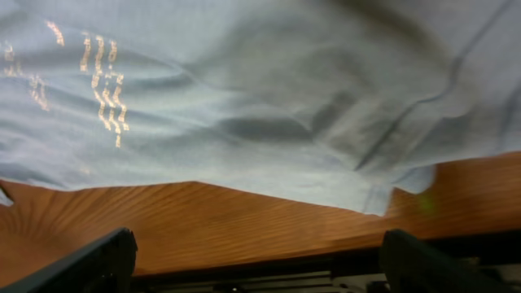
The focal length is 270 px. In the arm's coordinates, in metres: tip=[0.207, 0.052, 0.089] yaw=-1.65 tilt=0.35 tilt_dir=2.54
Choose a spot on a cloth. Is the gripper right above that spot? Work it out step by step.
Cloth: at (303, 101)
Spot straight below the gripper: (286, 100)
Offset right in the image ~ 0.010 m
Offset up in the image ~ 0.001 m
Image right, in the arm's axes = (cos(yaw), sin(yaw)) = (cos(-1.65), sin(-1.65)) = (-0.079, -0.997)
Image up, in the arm's axes = (-sin(yaw), cos(yaw)) = (0.997, -0.079)
Move = offset right * image right + offset up * image up = 0.010 * (-0.079, -0.997) + 0.001 * (0.997, -0.079) = (0.000, -0.010) m
Target = tip + move = (0.207, 0.052) + (0.000, -0.010) = (0.207, 0.042) m
Length of the move = sqrt(0.000**2 + (-0.010)**2) = 0.010 m
Lined up (within 0.02 m)? 0.010 < 0.02, so yes
